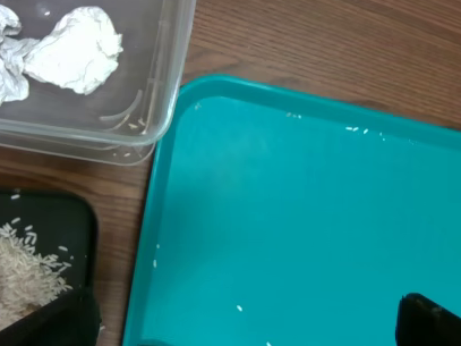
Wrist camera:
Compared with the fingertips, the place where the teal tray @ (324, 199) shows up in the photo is higher.
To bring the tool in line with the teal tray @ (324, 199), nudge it right.
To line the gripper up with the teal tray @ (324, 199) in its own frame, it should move 2.7 in right and 3.7 in down.
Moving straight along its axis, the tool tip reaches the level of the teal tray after 8.8 in.
